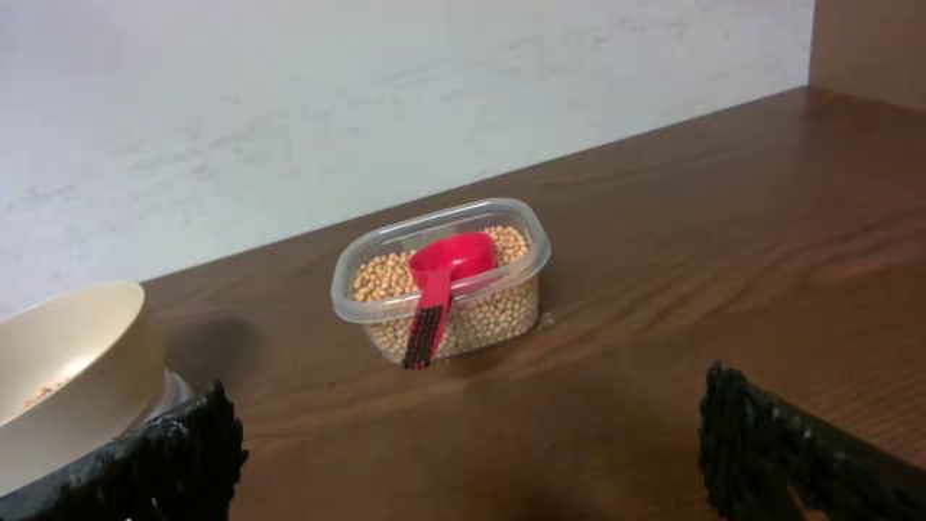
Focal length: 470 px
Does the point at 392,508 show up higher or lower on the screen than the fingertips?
Lower.
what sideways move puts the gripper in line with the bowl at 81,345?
Left by 12.0 in.
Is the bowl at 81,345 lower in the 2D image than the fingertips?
No.
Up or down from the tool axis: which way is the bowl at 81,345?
Down.
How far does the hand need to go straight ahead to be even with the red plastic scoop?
9.8 in.
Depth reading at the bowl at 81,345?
14.7 in.
